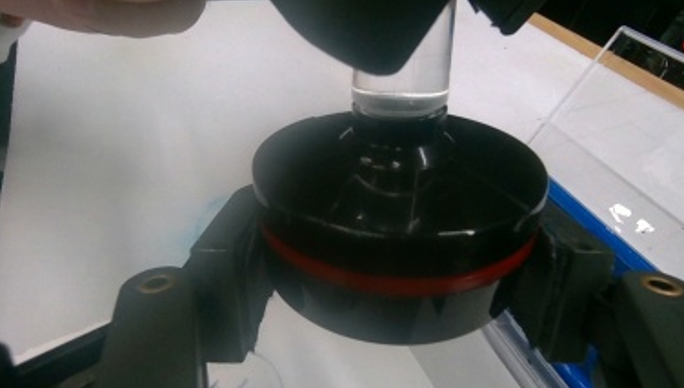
Relative to the camera, pixel column 71, row 219 sits at a depth of 19 cm.
The range from the camera to pixel column 466, row 42 is 40 cm.
Pixel column 170, row 175 sits deeper in the scene than pixel column 90, row 228, by 3 cm.
The estimated depth of pixel column 448, row 381 from the camera is 15 cm.
